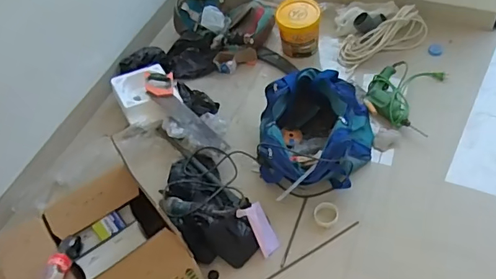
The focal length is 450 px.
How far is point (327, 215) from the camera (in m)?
1.467
